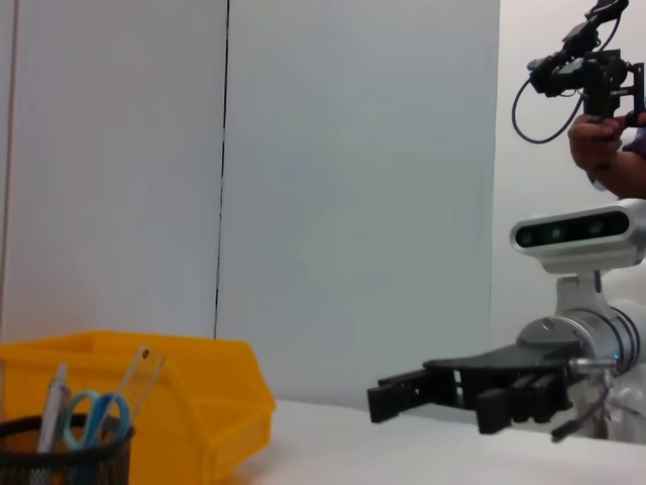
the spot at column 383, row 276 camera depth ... 0.867 metres.
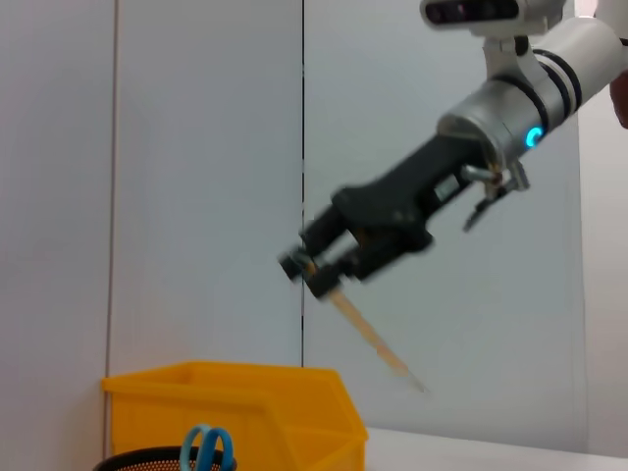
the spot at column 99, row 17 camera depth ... 0.577 metres.
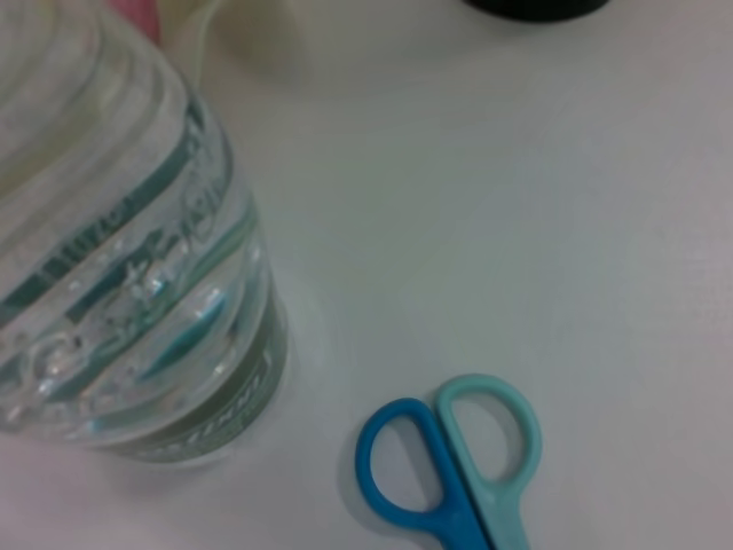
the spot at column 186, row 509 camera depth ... 0.197 metres.
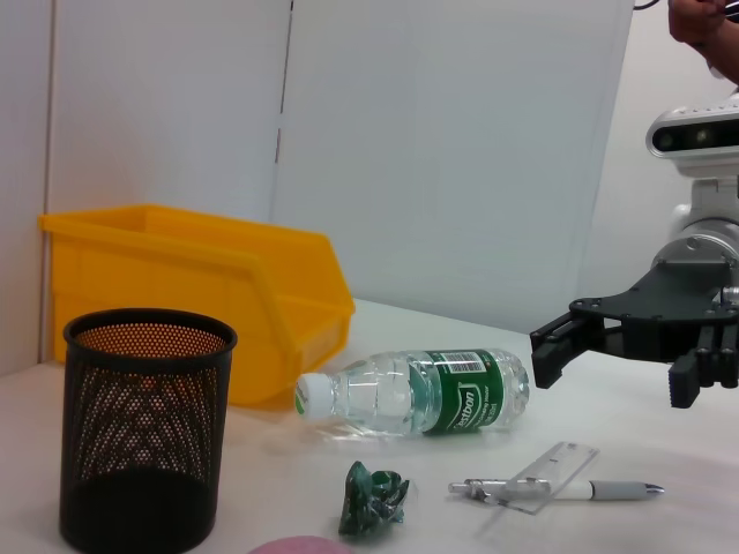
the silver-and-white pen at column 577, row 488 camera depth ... 0.458 metres.
